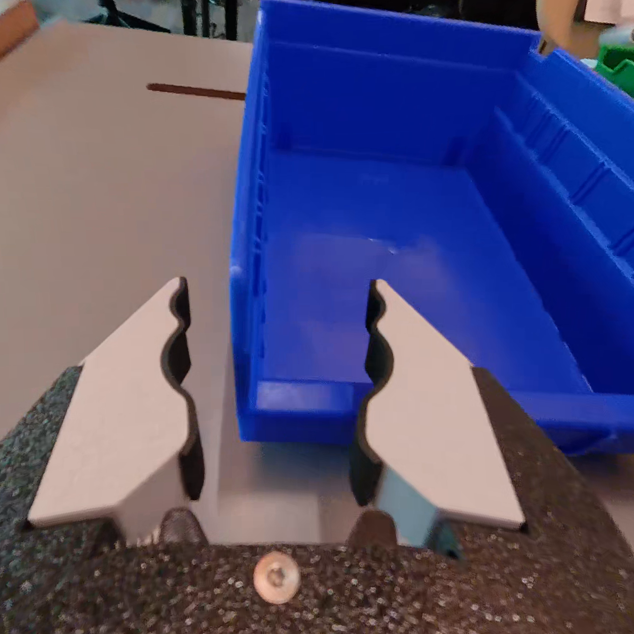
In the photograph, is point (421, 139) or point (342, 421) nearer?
point (342, 421)

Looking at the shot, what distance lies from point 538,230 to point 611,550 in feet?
0.838

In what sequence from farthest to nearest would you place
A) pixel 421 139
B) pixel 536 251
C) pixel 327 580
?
pixel 421 139 → pixel 536 251 → pixel 327 580

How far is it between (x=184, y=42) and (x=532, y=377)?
1.775 feet

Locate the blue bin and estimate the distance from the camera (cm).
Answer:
(628, 212), 21.9 cm

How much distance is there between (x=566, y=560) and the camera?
0.059 m

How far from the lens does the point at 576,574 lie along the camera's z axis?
5.8 centimetres

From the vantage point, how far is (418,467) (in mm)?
71

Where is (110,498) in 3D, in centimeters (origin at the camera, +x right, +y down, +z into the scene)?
(-3.5, 3.1, 5.9)

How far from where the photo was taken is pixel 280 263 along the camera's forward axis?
24.7 centimetres

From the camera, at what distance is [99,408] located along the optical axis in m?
0.075

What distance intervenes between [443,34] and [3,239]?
0.340m

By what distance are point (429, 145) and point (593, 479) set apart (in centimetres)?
28.0

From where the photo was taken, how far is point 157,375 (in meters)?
0.084

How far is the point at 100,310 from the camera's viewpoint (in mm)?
199

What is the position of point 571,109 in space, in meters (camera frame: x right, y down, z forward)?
(0.162, -0.134, 0.263)

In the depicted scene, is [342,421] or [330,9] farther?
[330,9]

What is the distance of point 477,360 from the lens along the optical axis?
0.225 metres
